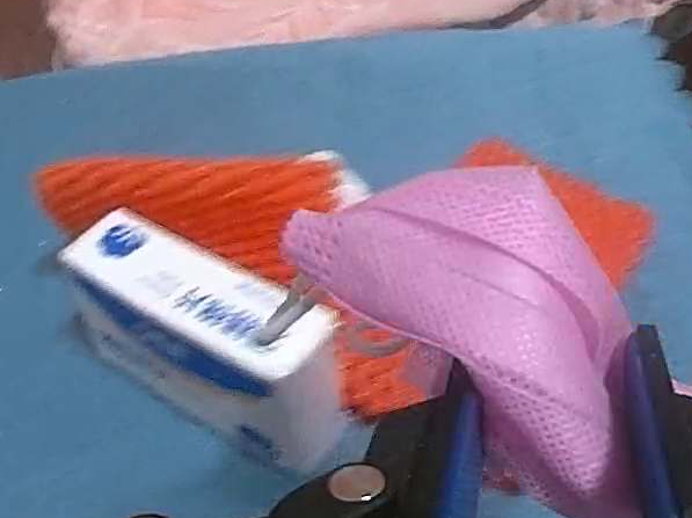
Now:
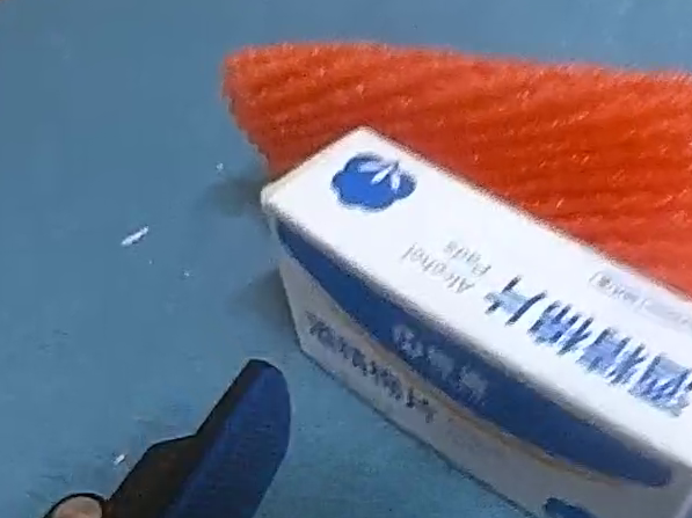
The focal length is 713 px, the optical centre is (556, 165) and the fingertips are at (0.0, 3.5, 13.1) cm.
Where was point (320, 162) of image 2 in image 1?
[93, 231]
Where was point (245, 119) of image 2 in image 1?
[52, 211]
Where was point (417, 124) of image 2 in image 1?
[150, 204]
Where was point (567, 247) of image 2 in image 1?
[228, 270]
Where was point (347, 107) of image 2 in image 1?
[110, 197]
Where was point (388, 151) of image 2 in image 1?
[133, 221]
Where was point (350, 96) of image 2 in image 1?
[111, 191]
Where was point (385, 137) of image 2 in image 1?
[133, 213]
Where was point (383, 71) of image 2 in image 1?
[127, 173]
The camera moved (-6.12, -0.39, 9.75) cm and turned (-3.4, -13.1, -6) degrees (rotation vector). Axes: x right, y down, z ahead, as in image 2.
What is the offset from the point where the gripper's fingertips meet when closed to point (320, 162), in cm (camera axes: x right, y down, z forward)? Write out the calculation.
Match in image 1: (93, 231)
Lens distortion: too large to triangulate
Depth ≈ 15.0 cm
Right of the camera ≈ -5.2 cm
Down from the camera ≈ -0.1 cm
From the fingertips = (right, down, depth) - fingertips = (-5.2, -0.1, 15.0) - (0.0, 3.5, 13.1) = (-5.2, -3.6, 1.9) cm
Would closing now pinch that exact spot? no
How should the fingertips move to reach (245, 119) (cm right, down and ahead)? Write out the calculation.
Match in image 1: (52, 211)
Lens distortion: too large to triangulate
Depth ≈ 16.8 cm
Right of the camera ≈ -7.9 cm
Down from the camera ≈ -1.2 cm
From the fingertips = (right, down, depth) - fingertips = (-7.9, -1.2, 16.8) - (0.0, 3.5, 13.1) = (-7.9, -4.7, 3.7) cm
Would closing now pinch that exact spot? no
